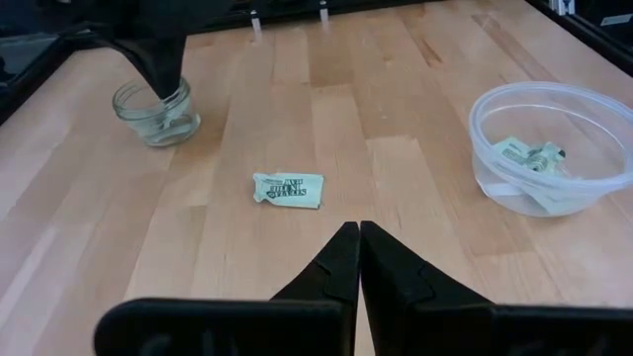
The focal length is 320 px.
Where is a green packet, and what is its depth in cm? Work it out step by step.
Location: (291, 189)
Edges: (255, 187), (320, 191)
Size in the image = sqrt((320 - 255)**2 + (191 - 187)**2) = 65 px
Real size ~ 5.4 cm
Depth = focal length * real size / size in the image = 320 * 5.4 / 65 = 26.6 cm
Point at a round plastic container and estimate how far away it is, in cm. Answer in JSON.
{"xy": [557, 103], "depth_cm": 24.2}
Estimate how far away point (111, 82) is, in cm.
43.3
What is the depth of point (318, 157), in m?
0.290
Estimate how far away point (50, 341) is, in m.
0.202
